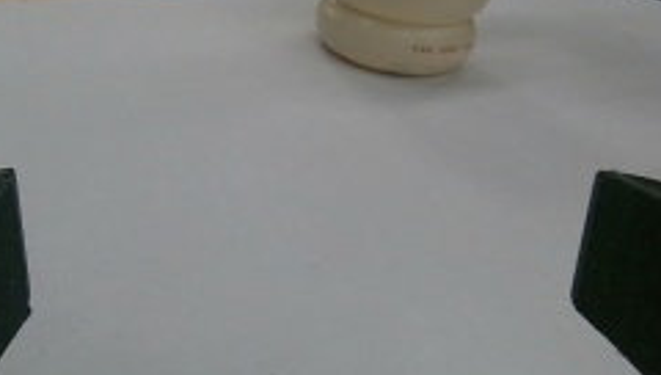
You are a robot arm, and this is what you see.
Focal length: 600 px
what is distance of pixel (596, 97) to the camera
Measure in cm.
40.7 centimeters
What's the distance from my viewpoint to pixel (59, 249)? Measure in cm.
19.8 centimeters
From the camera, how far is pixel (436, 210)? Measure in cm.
26.4 centimeters
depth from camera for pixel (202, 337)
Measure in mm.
180 millimeters
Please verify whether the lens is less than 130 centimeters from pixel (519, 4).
Yes
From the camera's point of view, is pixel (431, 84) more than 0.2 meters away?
Yes
